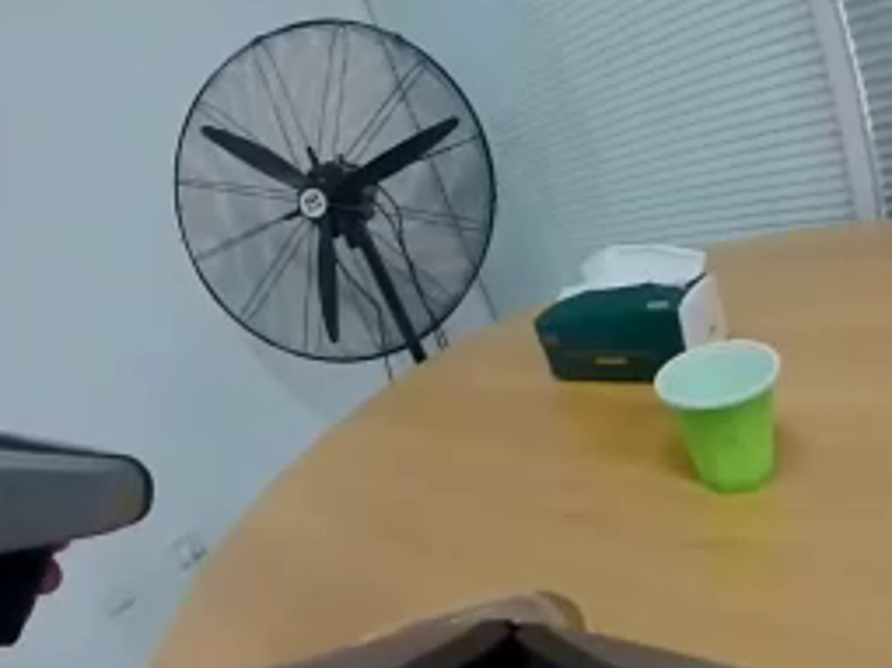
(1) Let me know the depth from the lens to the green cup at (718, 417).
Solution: 28 centimetres
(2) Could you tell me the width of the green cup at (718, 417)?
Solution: 6 centimetres
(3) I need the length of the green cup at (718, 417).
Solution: 10 centimetres
